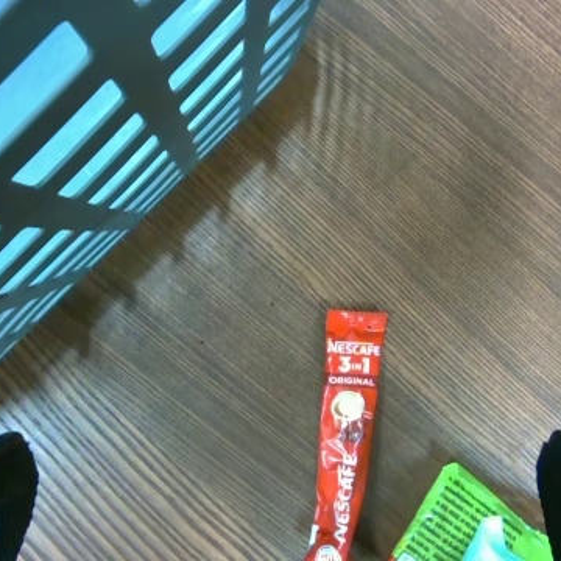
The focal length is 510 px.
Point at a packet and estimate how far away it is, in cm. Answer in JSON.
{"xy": [356, 328], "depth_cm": 28.6}
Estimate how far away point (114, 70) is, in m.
0.11
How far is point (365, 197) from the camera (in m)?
0.29
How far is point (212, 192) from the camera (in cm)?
28.8
